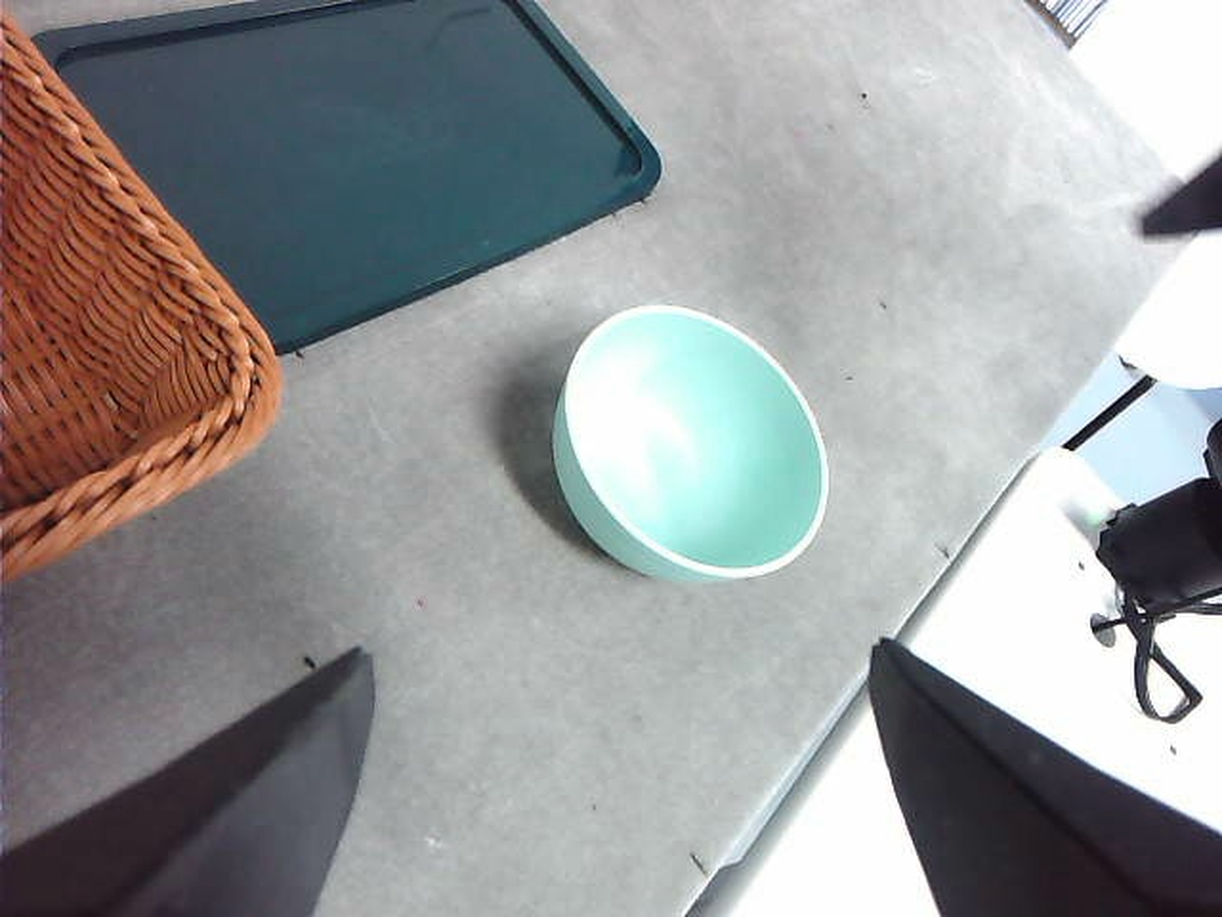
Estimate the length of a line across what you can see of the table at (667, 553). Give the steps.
Physical size: about 25.5 cm
Opposite edges: (402, 311), (833, 705)
Size in pixels = sqrt((833 - 402)^2 + (705 - 311)^2) = 584 px
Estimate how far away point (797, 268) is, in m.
0.510
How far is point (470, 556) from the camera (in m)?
0.338
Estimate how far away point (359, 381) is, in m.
0.349
